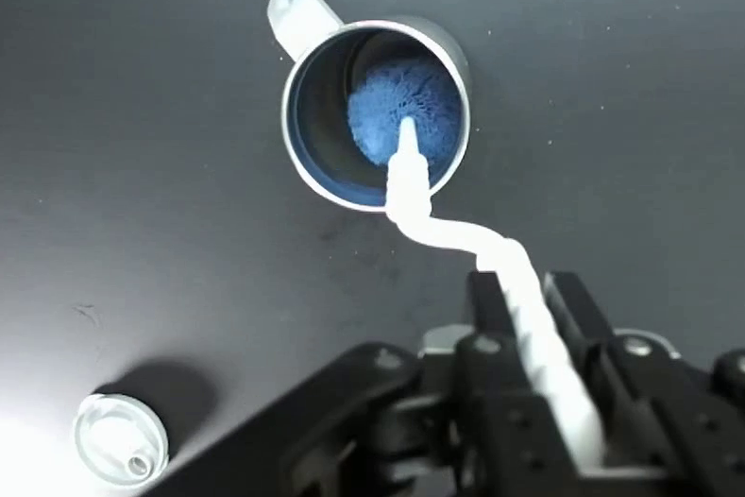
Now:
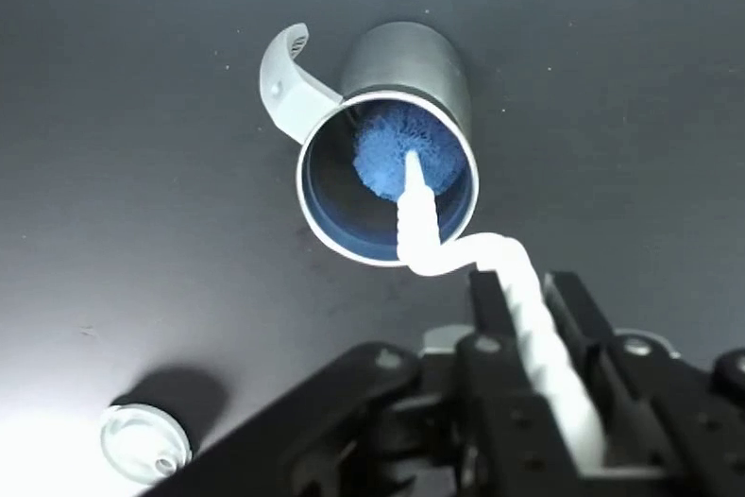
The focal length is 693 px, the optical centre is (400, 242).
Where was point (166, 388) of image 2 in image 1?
[152, 381]
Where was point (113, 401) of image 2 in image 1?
[97, 389]
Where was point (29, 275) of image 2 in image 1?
[33, 242]
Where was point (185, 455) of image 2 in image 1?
[163, 454]
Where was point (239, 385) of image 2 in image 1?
[230, 382]
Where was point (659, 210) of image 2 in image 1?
[687, 257]
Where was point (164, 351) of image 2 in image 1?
[156, 343]
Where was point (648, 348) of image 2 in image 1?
on the gripper
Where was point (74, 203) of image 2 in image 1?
[93, 173]
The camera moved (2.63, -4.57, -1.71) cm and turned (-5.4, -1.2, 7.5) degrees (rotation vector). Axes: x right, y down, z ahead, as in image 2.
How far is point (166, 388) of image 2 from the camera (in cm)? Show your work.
In image 1: (152, 381)
Lens distortion: small
Without the rotation = (152, 381) rotated by (5.4, 1.2, -7.5) degrees = (188, 343)
Disparity in y = 343 − 388 = -45 px
Pixels from centre = 343 − 242 = 101 px
Depth = (focal length × move down − pixels from centre × move ahead) ÷ disparity = (693 × (-4.57) − 101 × (-1.71)) ÷ (-45) = (-3167.01 − (-172.71)) ÷ (-45) = -2994.3 ÷ (-45) = 66.5 cm
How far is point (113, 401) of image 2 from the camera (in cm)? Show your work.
In image 1: (97, 389)
Lens distortion: small
Without the rotation = (97, 389) rotated by (5.4, 1.2, -7.5) degrees = (136, 357)
Disparity in y = 357 − 401 = -44 px
Pixels from centre = 357 − 242 = 115 px
Depth = (focal length × move down − pixels from centre × move ahead) ÷ disparity = (693 × (-4.57) − 115 × (-1.71)) ÷ (-44) = (-3167.01 − (-196.65)) ÷ (-44) = -2970.36 ÷ (-44) = 67.5 cm
